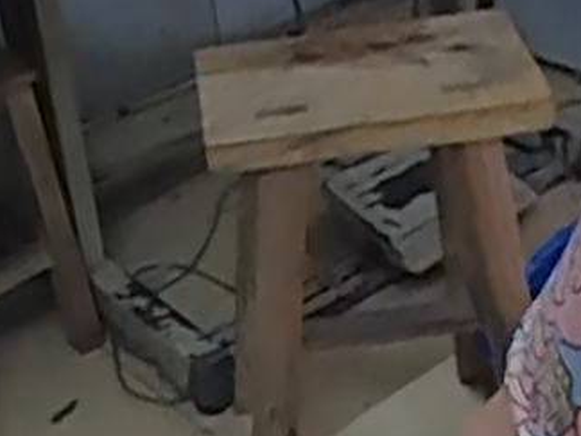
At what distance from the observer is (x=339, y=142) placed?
105.4cm

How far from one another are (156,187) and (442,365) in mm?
605

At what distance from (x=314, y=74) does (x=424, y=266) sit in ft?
2.13

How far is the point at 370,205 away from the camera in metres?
1.81

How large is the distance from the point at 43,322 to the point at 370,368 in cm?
47.3

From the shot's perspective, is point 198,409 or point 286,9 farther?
point 286,9

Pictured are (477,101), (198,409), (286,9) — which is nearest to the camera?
(477,101)

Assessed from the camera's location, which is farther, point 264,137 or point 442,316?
point 442,316

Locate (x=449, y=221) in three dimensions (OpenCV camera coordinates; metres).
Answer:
(0.184, 0.004, 1.411)

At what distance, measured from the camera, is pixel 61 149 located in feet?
5.29

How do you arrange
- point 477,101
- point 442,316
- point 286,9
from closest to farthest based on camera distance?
1. point 477,101
2. point 442,316
3. point 286,9

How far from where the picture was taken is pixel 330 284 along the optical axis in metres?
1.73

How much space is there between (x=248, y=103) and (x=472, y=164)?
22.0cm

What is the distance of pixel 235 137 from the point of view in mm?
1079

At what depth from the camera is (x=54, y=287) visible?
5.414 feet

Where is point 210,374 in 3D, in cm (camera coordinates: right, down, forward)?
(-10.1, 19.8, 150.8)

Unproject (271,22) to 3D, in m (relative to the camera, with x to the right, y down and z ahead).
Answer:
(-0.032, -0.322, 1.979)

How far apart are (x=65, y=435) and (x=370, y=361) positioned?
15.96 inches

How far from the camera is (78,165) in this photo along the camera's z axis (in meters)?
1.65

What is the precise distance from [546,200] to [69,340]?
76.0cm

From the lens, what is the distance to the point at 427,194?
5.874 feet

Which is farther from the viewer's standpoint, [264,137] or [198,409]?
[198,409]

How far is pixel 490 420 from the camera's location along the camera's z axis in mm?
440
